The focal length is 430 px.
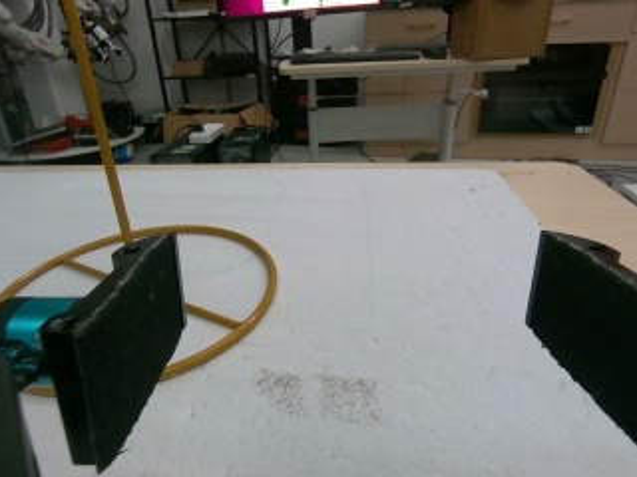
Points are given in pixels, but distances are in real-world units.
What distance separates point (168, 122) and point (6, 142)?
2.925 ft

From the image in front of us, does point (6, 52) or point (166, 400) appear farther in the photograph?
point (6, 52)

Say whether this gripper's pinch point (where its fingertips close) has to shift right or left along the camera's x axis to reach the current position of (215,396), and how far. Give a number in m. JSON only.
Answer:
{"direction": "left", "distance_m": 0.049}

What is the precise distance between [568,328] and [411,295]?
150 millimetres

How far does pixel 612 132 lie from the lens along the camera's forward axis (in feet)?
7.841

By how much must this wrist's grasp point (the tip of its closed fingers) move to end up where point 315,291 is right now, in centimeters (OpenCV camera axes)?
(-0.8, 2.3, 13.3)

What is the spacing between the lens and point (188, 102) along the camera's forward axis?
10.797 feet

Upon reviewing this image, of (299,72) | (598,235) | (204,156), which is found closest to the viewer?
(598,235)

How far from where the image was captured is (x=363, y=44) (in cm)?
246.1

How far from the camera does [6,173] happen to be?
0.470m

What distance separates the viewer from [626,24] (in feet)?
7.091

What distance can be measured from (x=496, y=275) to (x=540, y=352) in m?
0.067

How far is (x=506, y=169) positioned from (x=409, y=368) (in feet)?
1.199

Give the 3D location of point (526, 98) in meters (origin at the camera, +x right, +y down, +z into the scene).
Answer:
(1.170, -0.790, 2.443)

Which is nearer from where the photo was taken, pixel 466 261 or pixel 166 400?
pixel 166 400

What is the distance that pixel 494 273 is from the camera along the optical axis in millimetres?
257

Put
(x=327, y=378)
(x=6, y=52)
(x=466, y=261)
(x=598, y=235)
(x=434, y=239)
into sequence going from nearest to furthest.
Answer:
(x=327, y=378) < (x=466, y=261) < (x=434, y=239) < (x=598, y=235) < (x=6, y=52)

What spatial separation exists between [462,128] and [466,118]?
0.195 ft

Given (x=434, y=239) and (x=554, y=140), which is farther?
(x=554, y=140)

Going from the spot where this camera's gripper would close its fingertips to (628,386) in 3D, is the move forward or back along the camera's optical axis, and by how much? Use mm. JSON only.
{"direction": "back", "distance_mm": 37}

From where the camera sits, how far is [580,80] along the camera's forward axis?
2.347 meters

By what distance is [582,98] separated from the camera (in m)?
2.384

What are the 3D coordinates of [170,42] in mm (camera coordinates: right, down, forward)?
(-1091, -1443, 3146)

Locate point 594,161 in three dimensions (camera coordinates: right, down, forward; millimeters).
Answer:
(1559, -433, 2459)

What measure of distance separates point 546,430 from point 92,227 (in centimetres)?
32.2

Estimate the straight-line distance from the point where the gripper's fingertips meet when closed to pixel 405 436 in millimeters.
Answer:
85

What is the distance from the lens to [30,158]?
8.066 ft
